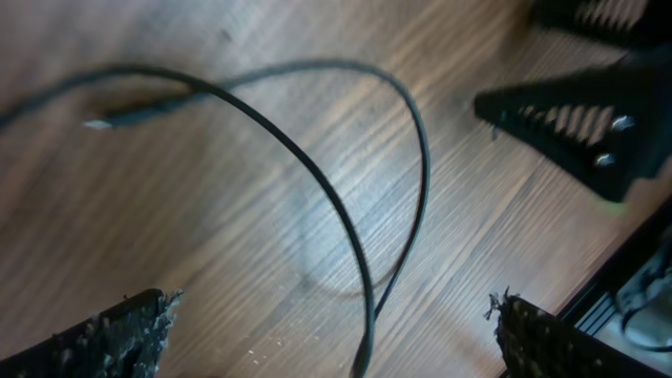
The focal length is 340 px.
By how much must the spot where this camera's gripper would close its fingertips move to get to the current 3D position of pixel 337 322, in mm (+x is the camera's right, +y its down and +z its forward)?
(1, 67, 163)

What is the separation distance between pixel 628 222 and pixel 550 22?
0.28 metres

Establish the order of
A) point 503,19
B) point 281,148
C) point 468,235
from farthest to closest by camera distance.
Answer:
point 468,235
point 503,19
point 281,148

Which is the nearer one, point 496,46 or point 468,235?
point 496,46

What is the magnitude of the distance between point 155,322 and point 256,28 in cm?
13.8

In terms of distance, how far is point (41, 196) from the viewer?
0.517ft

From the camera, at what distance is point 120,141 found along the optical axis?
162 mm

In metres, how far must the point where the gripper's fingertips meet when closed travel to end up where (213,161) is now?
0.12

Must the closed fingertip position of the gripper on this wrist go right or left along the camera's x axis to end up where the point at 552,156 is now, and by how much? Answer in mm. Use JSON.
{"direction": "right", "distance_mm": 109}

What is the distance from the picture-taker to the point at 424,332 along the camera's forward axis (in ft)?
1.00

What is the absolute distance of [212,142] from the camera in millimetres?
178

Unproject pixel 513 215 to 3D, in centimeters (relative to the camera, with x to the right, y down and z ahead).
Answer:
(15.3, 2.2, 29.3)

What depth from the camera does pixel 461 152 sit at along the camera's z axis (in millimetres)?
245

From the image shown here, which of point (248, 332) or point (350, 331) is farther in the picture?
point (350, 331)

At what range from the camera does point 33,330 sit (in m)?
0.18

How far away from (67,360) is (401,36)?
20.0 cm

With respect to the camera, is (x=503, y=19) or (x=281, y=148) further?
(x=503, y=19)

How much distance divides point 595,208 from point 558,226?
52mm

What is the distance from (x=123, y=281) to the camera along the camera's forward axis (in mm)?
186

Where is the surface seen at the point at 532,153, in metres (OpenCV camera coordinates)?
(0.158, -0.029, 0.274)

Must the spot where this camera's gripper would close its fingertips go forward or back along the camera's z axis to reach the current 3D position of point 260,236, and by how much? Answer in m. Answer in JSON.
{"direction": "forward", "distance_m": 0.113}

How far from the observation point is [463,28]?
0.21m

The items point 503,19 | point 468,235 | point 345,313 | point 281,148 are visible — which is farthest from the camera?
point 468,235

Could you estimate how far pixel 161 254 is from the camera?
0.19 meters

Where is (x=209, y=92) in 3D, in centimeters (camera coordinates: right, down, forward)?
(-6.3, -4.8, 16.9)

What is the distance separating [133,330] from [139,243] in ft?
0.39

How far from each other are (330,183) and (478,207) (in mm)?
133
